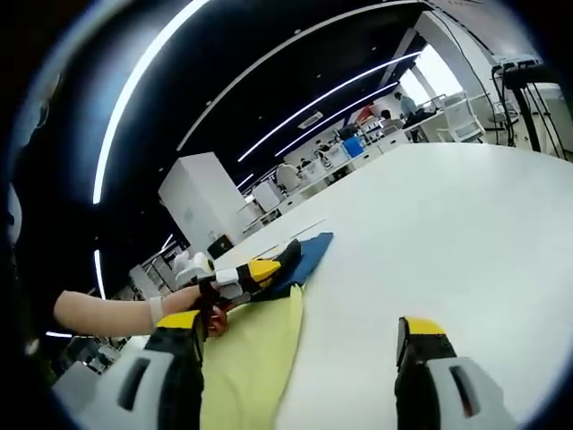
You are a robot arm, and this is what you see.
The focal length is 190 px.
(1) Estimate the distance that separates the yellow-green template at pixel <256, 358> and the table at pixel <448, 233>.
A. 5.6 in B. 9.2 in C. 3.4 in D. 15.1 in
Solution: B
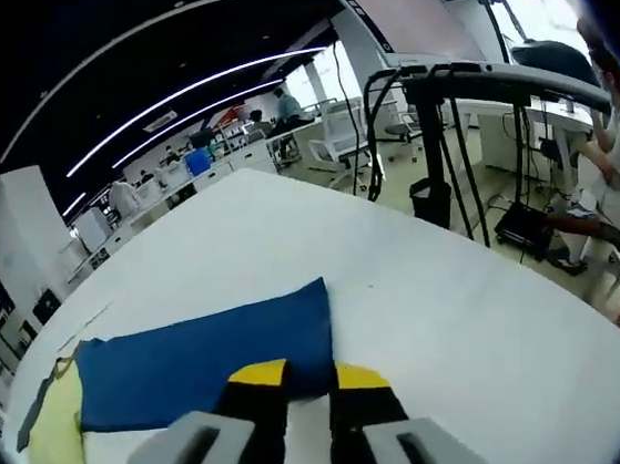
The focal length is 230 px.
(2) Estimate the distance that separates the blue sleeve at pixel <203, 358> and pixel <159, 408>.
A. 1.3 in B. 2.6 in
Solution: B
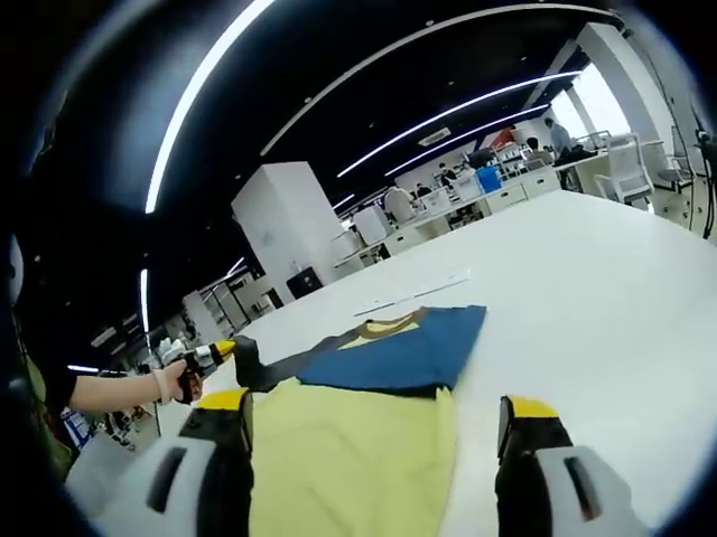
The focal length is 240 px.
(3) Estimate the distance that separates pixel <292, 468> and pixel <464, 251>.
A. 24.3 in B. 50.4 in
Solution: A
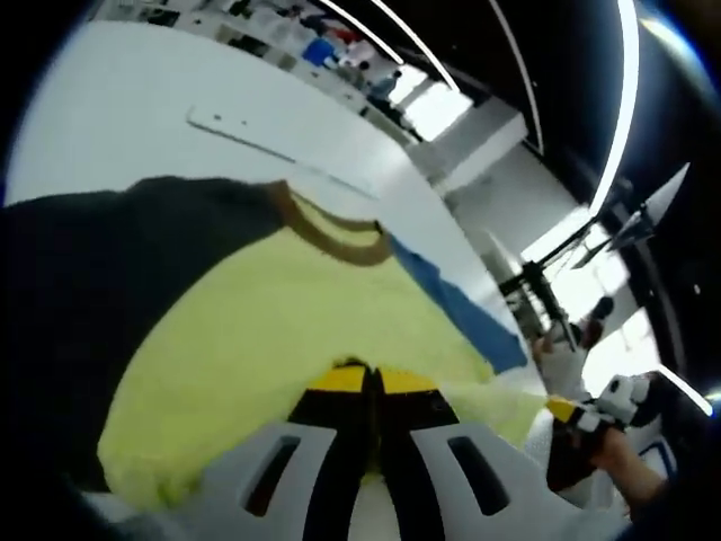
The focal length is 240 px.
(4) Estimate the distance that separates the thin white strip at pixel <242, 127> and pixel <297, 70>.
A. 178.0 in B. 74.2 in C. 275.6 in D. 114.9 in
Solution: B
